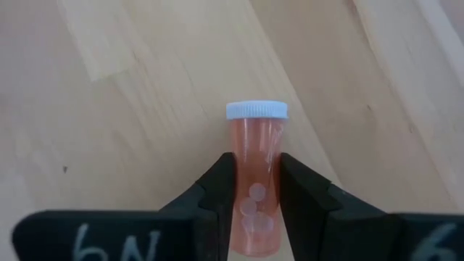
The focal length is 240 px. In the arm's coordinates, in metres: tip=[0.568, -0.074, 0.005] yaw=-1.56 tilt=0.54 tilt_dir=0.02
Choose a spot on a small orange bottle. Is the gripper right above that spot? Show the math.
Small orange bottle: at (257, 117)
Spot straight below the gripper: (254, 168)
Offset right in the image ≈ -0.001 m
Offset up in the image ≈ 0.019 m
Image right, in the arm's axes = (cos(yaw), sin(yaw)) = (cos(-1.56), sin(-1.56)) = (0.011, -1.000)
Image up, in the arm's axes = (-sin(yaw), cos(yaw)) = (1.000, 0.011)
Move = offset right × image right + offset up × image up = -0.001 × (0.011, -1.000) + 0.019 × (1.000, 0.011) = (0.019, 0.001) m
Goal = tip + move = (0.568, -0.074) + (0.019, 0.001) = (0.587, -0.073) m
Distance to move = √(0.019² + 0.001²) = 0.019 m
Lined up (within 0.02 m)? 0.019 < 0.02, so yes
